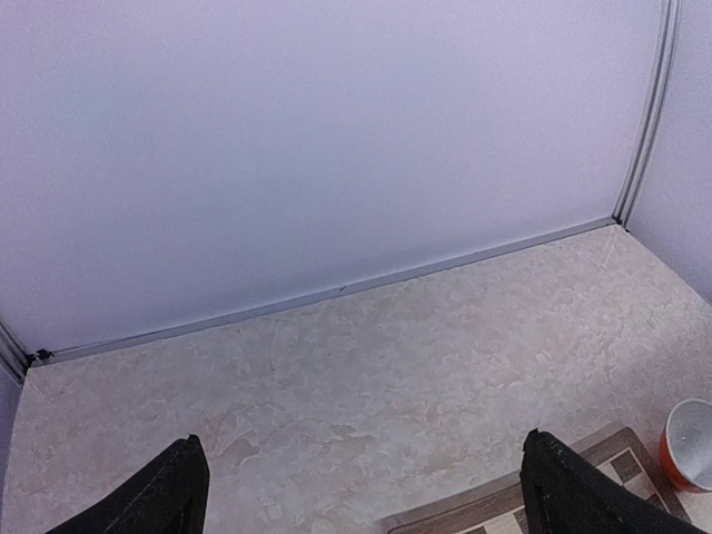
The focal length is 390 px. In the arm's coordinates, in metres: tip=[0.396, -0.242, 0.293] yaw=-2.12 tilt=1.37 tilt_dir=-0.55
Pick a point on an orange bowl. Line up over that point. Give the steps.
Orange bowl: pixel (672, 465)
Where the gripper would land: below the picture
Gap right in the picture ≈ 0.314 m
Gap up in the picture ≈ 0.047 m
Picture right, in the arm's axes = (cos(yaw), sin(yaw)) = (cos(-2.12), sin(-2.12)) = (-0.522, -0.853)
Picture up, in the arm's axes = (-sin(yaw), cos(yaw)) = (0.853, -0.522)
Move = gap right × picture right + gap up × picture up = 0.314 × (-0.522, -0.853) + 0.047 × (0.853, -0.522) = (-0.124, -0.292) m
Goal = tip + move = (0.396, -0.242) + (-0.124, -0.292) = (0.272, -0.534) m
Distance to move = √((-0.124)² + (-0.292)²) = 0.317 m
Lined up to begin with (within 0.02 m)? 0.317 ≥ 0.02, so no
